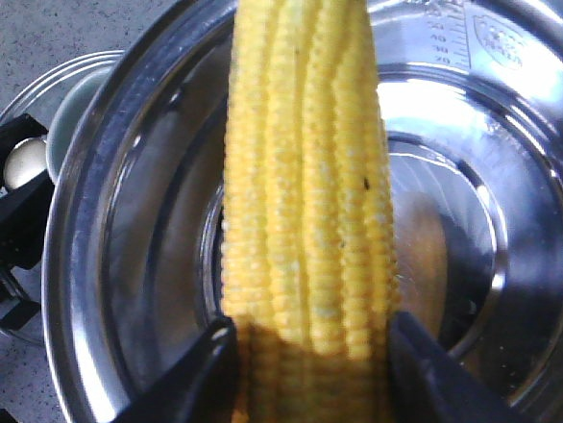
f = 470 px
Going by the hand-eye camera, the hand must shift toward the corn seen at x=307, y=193 up.
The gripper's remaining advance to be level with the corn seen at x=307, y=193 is 8 millimetres.
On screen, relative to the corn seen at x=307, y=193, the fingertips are lower.
